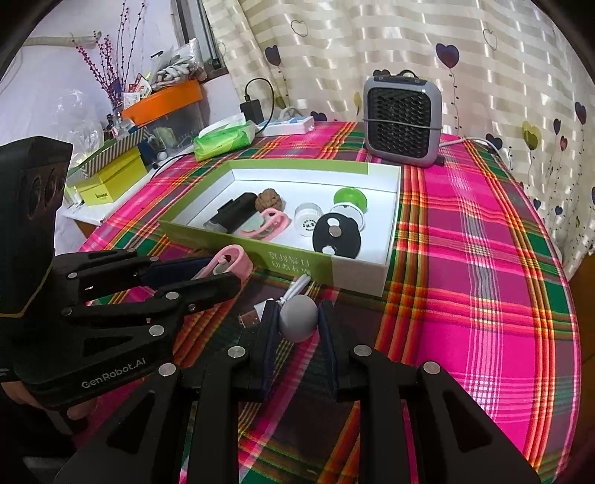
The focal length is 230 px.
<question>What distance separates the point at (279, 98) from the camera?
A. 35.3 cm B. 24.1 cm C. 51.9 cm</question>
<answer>C. 51.9 cm</answer>
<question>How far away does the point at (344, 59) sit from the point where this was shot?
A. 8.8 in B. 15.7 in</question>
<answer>B. 15.7 in</answer>
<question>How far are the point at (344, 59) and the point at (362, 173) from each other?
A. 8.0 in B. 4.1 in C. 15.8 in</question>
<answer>C. 15.8 in</answer>
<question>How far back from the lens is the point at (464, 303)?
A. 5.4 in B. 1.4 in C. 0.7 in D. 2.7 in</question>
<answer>A. 5.4 in</answer>
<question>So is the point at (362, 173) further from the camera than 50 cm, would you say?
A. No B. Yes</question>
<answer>A. No</answer>
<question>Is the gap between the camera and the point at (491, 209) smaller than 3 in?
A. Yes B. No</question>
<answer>B. No</answer>
